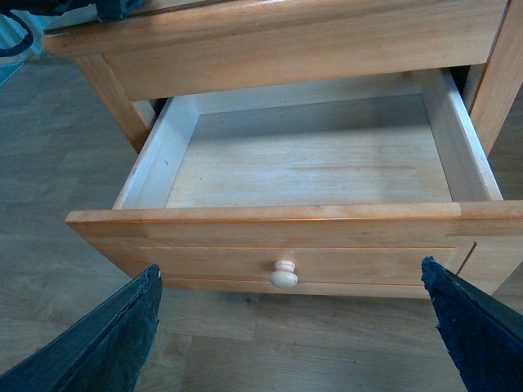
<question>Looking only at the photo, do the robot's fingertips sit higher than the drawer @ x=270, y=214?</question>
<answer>No.</answer>
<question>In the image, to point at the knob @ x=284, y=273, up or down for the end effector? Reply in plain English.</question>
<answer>The answer is down.</answer>
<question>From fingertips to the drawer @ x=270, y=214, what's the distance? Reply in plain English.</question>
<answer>roughly 14.5 centimeters</answer>
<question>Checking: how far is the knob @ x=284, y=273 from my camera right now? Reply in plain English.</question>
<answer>It's 28.0 centimeters away.</answer>
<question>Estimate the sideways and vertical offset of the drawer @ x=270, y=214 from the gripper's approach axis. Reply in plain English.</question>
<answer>You'd move 0.2 centimeters to the left and 6.2 centimeters down.</answer>
